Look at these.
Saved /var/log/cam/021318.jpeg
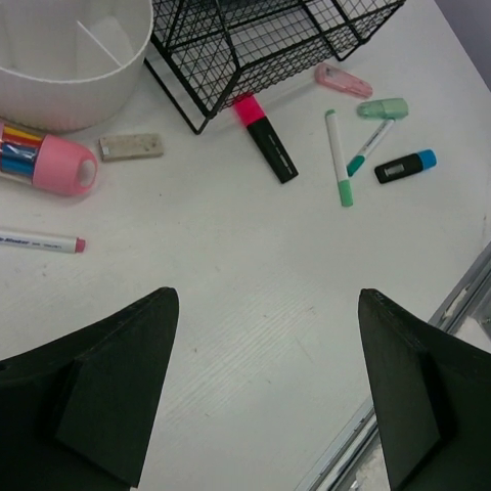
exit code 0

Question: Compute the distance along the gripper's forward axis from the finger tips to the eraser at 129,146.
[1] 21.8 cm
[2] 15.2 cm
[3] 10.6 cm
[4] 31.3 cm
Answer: [1]

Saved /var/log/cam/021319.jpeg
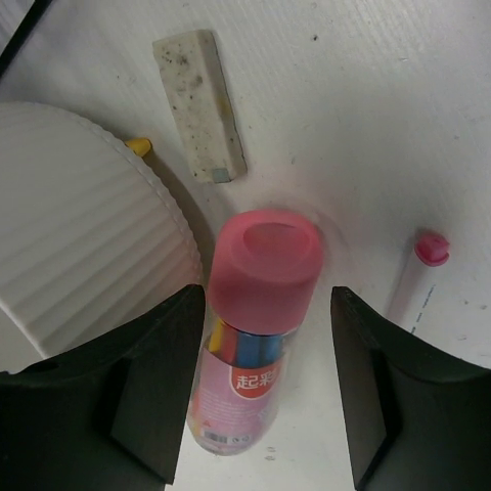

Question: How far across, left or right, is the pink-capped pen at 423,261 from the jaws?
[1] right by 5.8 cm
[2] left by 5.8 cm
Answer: [1]

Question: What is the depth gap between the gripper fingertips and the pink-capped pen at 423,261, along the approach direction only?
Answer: 0.8 cm

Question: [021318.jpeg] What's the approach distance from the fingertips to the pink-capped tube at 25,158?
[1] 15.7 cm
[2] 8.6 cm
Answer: [1]

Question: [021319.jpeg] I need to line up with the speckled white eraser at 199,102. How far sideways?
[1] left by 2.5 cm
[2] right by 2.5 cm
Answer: [1]

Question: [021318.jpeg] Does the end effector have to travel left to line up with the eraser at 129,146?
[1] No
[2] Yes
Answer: [2]

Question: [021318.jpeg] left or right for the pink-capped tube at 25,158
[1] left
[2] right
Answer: [1]

